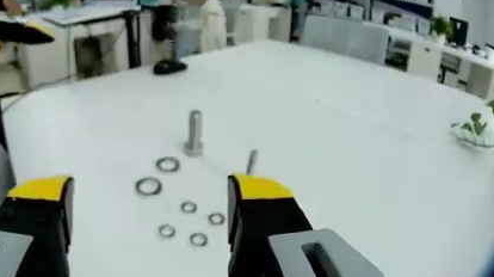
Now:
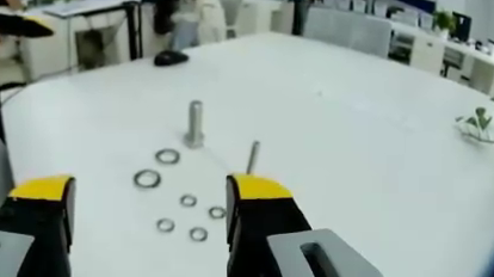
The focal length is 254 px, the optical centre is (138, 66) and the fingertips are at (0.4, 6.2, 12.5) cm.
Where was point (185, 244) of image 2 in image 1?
[185, 249]
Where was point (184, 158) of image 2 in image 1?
[184, 166]
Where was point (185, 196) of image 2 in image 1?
[185, 203]
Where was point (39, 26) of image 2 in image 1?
[39, 33]
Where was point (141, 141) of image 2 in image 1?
[141, 150]
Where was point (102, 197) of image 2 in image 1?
[103, 204]
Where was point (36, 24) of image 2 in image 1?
[36, 31]
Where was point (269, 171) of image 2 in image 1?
[268, 173]
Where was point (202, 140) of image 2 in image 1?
[201, 148]
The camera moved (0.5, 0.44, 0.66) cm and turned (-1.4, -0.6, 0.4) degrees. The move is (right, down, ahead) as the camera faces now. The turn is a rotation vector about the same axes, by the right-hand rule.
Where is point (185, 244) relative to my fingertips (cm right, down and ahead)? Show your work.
Same point in image 1: (185, 249)
Lens distortion: too large to triangulate
Depth ~ 19.1 cm
Right of the camera ~ 4.3 cm
Down from the camera ~ 16.4 cm
Offset = (right, down, depth) - fingertips = (4.3, 16.4, 19.1) - (0.4, 6.2, 12.5) = (3.9, 10.2, 6.6) cm
Between the fingers? no
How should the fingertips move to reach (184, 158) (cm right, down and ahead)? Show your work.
Same point in image 1: (184, 166)
Lens distortion: small
Without the rotation = (184, 166) rotated by (1.4, 0.6, -0.4) degrees = (187, 159)
Parallax in x = 187 - 184 = 3 px, too small to triangulate
Depth ~ 31.8 cm
Right of the camera ~ 6.0 cm
Down from the camera ~ 12.1 cm
Offset = (right, down, depth) - fingertips = (6.0, 12.1, 31.8) - (0.4, 6.2, 12.5) = (5.6, 5.9, 19.3) cm
Between the fingers? no
